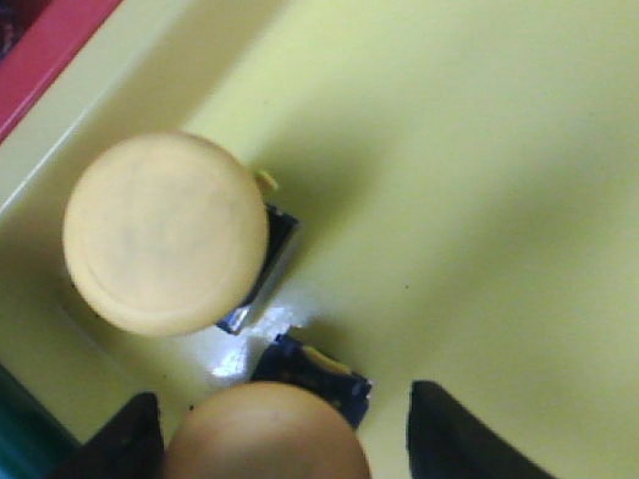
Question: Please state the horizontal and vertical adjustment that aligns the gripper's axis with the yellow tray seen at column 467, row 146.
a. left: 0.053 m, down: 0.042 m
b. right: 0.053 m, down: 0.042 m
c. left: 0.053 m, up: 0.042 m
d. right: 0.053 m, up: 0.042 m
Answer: d

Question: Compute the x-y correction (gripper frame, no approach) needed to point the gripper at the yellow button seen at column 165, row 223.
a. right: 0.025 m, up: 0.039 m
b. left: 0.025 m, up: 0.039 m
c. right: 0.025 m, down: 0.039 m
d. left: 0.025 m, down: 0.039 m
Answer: b

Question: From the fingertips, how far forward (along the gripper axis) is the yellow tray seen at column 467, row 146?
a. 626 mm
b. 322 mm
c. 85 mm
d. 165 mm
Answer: c

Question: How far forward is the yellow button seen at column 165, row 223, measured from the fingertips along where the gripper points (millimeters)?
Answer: 11 mm

